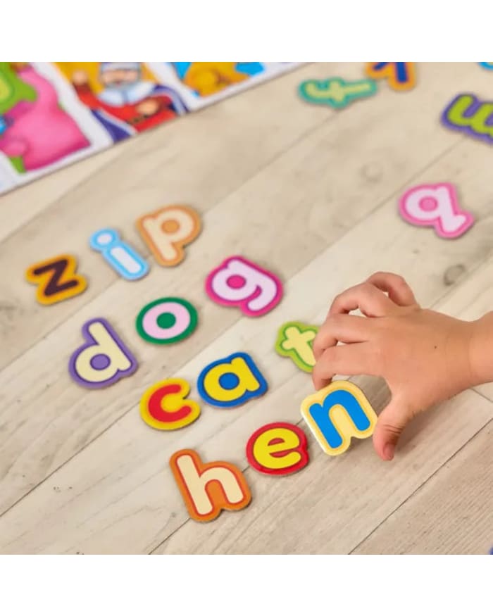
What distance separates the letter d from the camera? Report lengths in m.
Around 0.779 metres.
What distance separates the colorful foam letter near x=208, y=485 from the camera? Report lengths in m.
Around 0.718 metres.
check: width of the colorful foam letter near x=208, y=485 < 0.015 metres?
No.
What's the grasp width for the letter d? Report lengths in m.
Around 0.038 metres.
